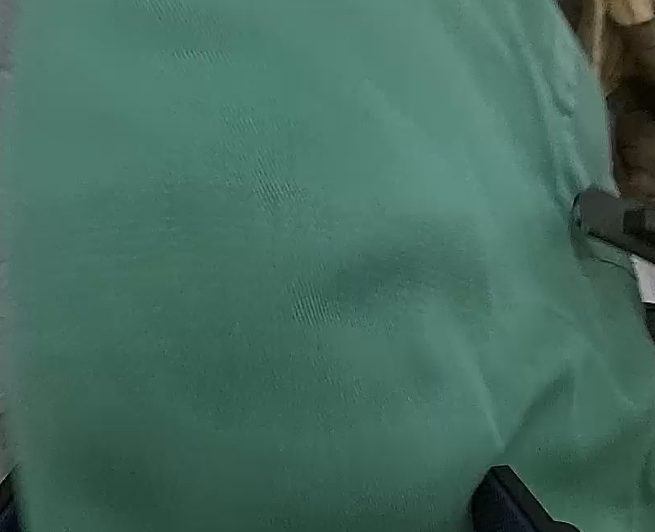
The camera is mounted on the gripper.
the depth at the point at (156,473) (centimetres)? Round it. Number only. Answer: 8
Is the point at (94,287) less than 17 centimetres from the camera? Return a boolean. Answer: true
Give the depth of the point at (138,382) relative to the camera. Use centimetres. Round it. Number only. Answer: 8
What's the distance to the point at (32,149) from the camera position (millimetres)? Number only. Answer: 77
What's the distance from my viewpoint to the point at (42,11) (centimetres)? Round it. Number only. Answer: 8
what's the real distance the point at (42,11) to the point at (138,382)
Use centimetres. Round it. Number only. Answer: 8
